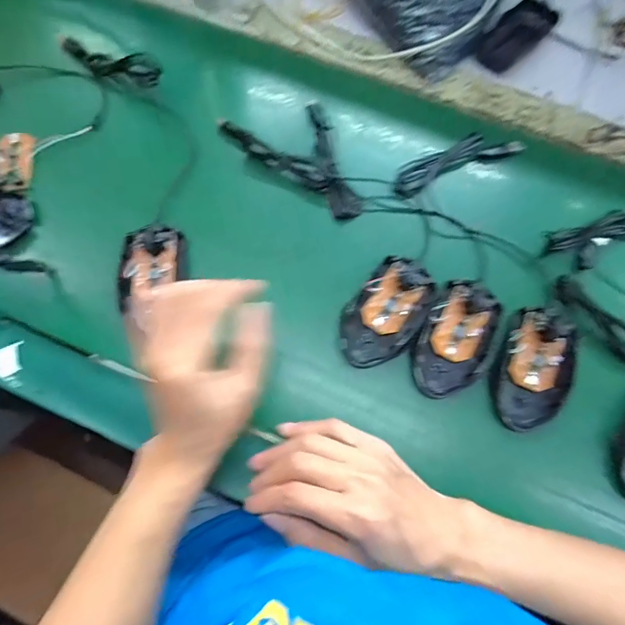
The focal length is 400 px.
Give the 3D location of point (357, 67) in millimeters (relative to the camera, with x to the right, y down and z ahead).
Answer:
(51, -282, 469)

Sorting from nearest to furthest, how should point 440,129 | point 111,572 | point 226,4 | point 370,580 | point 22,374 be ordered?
point 370,580 < point 111,572 < point 22,374 < point 440,129 < point 226,4

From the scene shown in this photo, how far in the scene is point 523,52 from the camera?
507 mm

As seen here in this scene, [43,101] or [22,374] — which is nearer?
[22,374]

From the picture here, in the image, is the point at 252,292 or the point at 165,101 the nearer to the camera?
the point at 252,292

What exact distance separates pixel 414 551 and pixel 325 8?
587 mm

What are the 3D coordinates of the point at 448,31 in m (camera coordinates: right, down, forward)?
(0.149, -0.309, 0.453)

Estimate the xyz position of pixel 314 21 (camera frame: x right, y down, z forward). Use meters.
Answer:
(0.002, -0.349, 0.490)

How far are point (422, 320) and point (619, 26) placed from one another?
46.4 cm

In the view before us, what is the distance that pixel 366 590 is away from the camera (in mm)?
204

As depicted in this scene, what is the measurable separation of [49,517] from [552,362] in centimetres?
71.6

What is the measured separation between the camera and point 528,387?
1.163 ft

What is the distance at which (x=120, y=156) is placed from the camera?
447mm

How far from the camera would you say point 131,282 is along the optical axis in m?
0.37

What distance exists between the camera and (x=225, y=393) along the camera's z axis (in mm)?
255

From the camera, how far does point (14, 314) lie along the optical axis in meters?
0.37

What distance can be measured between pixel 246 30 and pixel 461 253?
36.5 centimetres

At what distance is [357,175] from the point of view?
415 millimetres

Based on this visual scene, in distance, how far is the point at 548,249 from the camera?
399 millimetres

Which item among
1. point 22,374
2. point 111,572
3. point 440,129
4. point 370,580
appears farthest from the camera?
point 440,129

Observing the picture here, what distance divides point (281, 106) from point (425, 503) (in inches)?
16.78

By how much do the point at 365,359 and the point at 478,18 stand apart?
382mm

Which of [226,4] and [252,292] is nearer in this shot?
[252,292]
